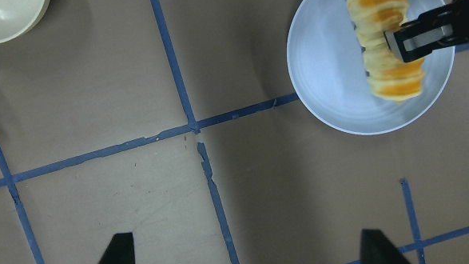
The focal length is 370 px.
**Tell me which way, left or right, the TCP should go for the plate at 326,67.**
Right, no doubt.

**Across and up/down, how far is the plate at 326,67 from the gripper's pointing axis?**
It's 124 mm right and 74 mm up in the gripper's frame.

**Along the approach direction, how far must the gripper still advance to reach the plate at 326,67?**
It's 303 mm.

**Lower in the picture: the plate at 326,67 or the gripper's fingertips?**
The gripper's fingertips are lower in the picture.

